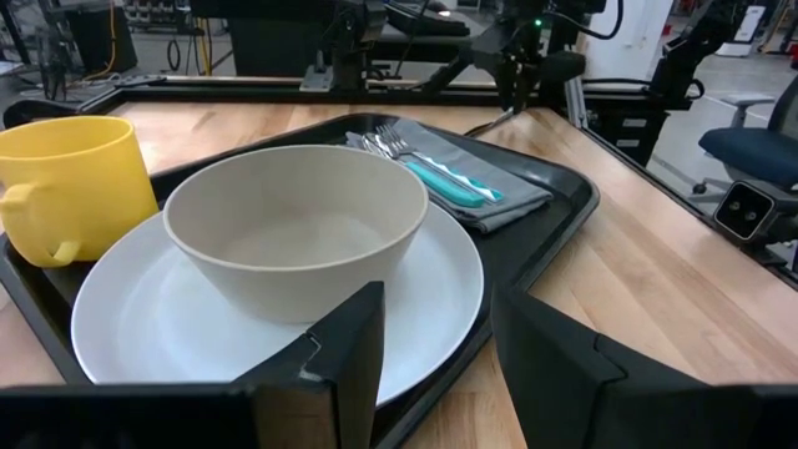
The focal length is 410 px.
- TCP delta to the plate at column 137, row 337: left 0.168 m; down 0.087 m; forward 0.104 m
- gripper advance to level with the napkin at column 519, row 196: 0.302 m
- tool tip to the mug at column 69, row 181 along axis: 0.161 m
- side offset the napkin at column 519, row 196: right 0.108 m
- the mug at column 69, row 181 sideways distance from gripper: left 0.231 m
